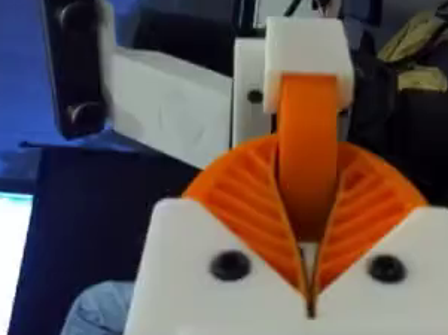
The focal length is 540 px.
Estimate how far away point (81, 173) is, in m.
1.95
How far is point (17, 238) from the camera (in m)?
2.18
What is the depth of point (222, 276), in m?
0.14
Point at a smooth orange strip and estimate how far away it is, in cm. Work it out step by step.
Location: (311, 139)
Endpoints: (305, 241), (308, 73)
Size in pixels = √((308 − 305)² + (241 − 73)²) = 168 px
Actual size ≈ 5.5 cm
Distance from the camera = focal length × actual size ÷ size in pixels = 540 × 5.5 ÷ 168 = 17.7 cm
